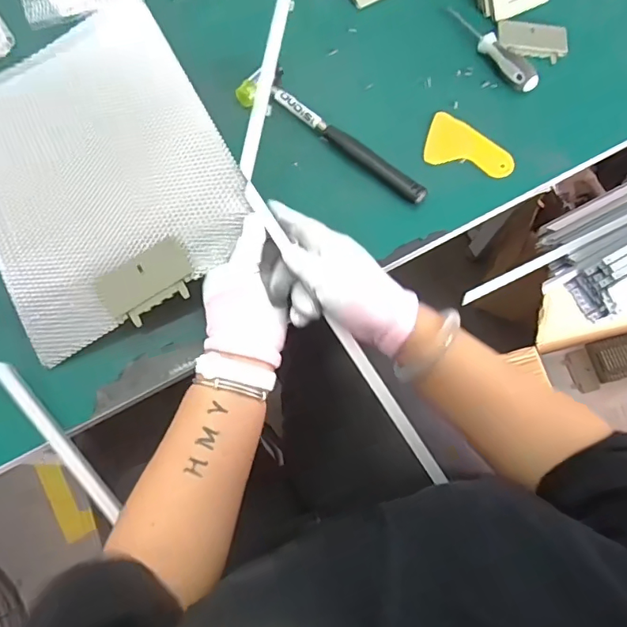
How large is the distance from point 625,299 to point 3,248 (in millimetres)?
1193

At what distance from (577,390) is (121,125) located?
99.8 centimetres

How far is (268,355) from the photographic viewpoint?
435mm

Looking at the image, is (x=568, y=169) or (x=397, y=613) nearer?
(x=397, y=613)

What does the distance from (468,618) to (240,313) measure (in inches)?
10.94

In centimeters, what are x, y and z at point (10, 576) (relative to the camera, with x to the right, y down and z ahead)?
(-62.3, 54.2, 103.6)

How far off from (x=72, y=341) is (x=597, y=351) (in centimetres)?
99.9

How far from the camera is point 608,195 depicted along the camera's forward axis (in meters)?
0.733

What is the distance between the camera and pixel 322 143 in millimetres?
559

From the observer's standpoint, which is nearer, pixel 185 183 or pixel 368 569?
pixel 368 569

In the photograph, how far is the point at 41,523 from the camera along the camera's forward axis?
1074 mm

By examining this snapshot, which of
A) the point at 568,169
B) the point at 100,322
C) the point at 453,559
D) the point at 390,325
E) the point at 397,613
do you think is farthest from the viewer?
the point at 568,169

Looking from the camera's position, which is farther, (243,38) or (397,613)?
(243,38)

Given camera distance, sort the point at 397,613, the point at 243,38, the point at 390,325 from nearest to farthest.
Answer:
the point at 397,613 → the point at 390,325 → the point at 243,38

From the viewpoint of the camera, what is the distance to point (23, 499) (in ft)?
3.516

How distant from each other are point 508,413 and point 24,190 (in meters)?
0.507

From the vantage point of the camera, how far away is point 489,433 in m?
0.444

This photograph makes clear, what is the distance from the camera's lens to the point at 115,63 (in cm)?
51.7

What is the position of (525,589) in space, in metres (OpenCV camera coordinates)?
(0.110, 0.143, 0.260)

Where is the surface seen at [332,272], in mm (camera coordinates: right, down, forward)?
(17, -36, 437)

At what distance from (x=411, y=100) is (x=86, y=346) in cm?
46.2

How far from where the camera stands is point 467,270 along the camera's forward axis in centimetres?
133.4

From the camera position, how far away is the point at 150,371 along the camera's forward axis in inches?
19.05
